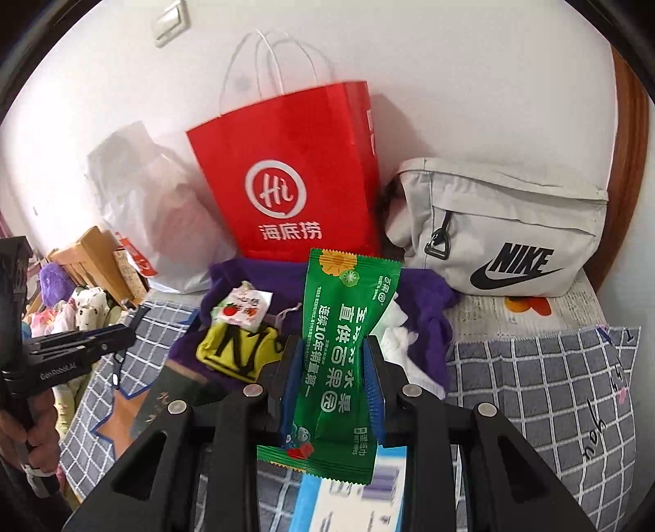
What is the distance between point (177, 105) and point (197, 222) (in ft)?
0.82

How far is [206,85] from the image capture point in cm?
29.9

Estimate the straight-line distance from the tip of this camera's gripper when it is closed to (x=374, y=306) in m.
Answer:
0.03

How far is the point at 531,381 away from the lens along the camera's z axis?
211 millimetres

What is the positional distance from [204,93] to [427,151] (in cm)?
39.3

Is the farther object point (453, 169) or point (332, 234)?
point (332, 234)

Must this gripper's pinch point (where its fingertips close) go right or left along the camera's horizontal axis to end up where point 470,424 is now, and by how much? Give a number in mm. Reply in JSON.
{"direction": "right", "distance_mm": 41}

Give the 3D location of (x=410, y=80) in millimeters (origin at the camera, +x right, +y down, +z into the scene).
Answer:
(109, -277, 261)

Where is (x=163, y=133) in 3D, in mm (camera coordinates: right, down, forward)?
(-347, -299, 369)

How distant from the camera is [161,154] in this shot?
293 mm

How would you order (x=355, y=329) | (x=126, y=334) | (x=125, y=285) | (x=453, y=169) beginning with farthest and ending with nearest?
(x=125, y=285) → (x=453, y=169) → (x=126, y=334) → (x=355, y=329)

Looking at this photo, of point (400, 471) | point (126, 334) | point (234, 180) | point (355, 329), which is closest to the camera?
point (355, 329)

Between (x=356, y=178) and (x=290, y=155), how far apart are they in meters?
0.08

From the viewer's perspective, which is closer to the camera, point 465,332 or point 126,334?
point 126,334

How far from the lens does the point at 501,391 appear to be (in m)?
0.21

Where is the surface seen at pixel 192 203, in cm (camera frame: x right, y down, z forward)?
(-24.3, -13.0, 37.4)

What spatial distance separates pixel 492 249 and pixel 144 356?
0.56 meters

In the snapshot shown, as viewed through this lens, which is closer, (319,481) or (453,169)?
(319,481)

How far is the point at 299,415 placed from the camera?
10.4cm

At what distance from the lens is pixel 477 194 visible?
0.803ft

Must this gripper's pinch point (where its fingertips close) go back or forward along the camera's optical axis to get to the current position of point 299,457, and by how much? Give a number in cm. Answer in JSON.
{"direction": "back", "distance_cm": 3.9}

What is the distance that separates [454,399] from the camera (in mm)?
226

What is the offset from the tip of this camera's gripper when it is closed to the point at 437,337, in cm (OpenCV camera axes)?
(11.3, 2.8, 12.4)

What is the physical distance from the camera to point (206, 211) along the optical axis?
0.41 m

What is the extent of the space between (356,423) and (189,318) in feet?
1.26

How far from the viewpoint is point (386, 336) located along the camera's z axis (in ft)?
0.80

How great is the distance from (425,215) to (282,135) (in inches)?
7.82
